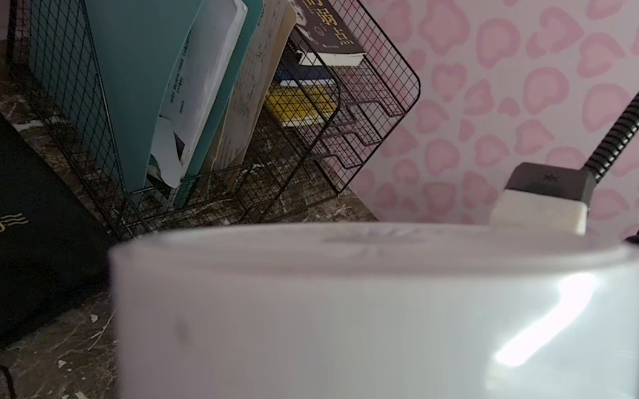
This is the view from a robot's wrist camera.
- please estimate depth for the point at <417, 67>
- The point at <417, 67> sits 77.2 cm from the camera.
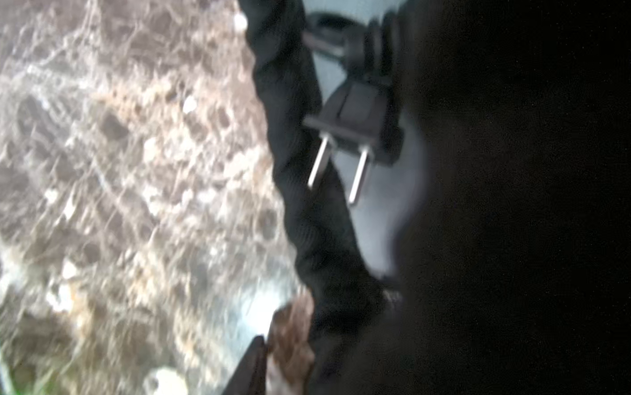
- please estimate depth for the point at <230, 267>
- The point at <230, 267> sits 10.8 cm from the camera.
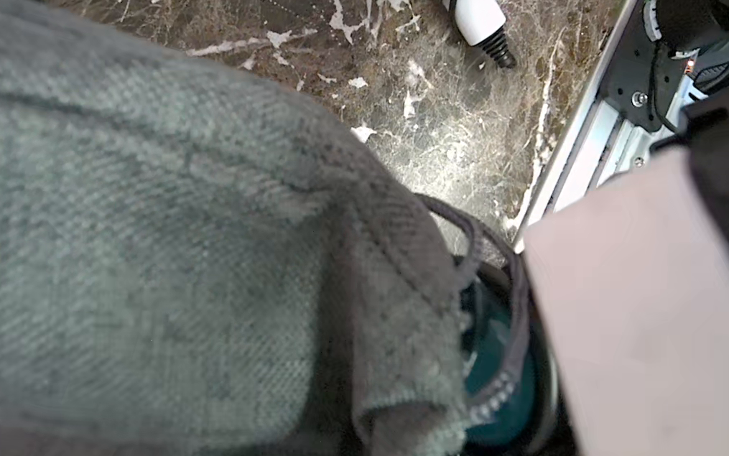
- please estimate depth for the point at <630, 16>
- The point at <630, 16> sits 43.0 cm from the camera.
